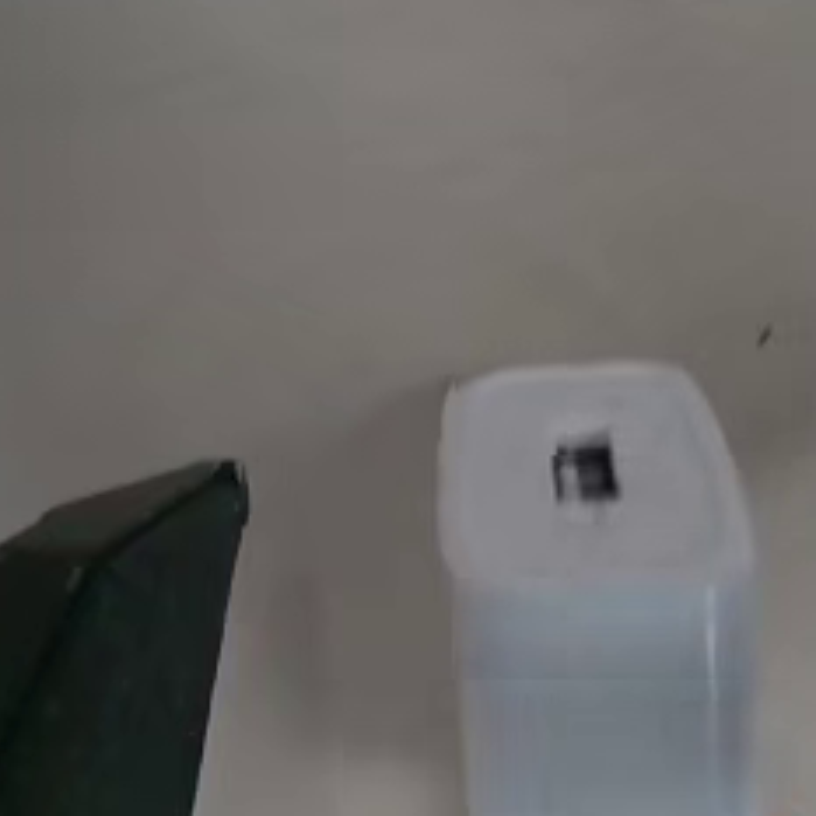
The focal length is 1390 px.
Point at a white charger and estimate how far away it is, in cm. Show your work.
Position in the image: (593, 506)
Endpoints: (464, 725), (750, 695)
Apparent size = √((750 − 464)² + (725 − 695)²) = 288 px
Real size ≈ 2.1 cm
Depth = focal length × real size ÷ apparent size = 1390 × 2.1 ÷ 288 = 10.1 cm
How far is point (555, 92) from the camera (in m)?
0.122
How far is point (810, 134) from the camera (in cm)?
12.6
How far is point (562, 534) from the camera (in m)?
0.094
